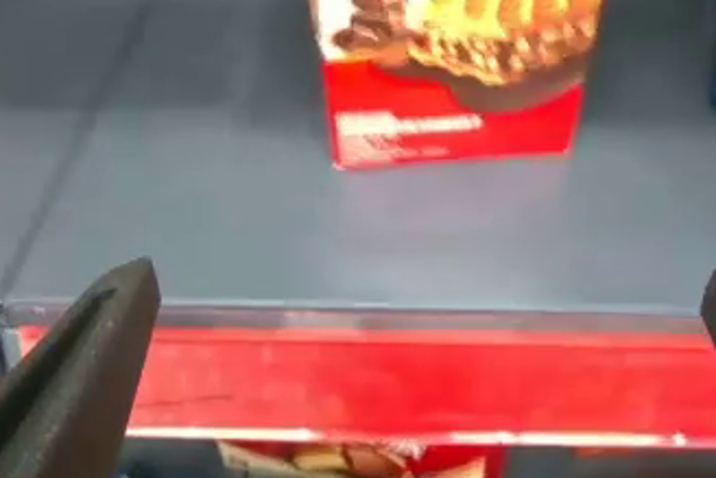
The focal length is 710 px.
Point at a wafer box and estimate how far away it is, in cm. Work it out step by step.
Position in the image: (455, 25)
Endpoints: (317, 42), (597, 42)
Apparent size = 597 − 317 = 280 px
Actual size ≈ 10.2 cm
Distance = focal length × actual size ÷ apparent size = 710 × 10.2 ÷ 280 = 25.9 cm
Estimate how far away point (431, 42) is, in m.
0.26
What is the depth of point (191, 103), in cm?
32.9
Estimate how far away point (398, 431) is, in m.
0.25
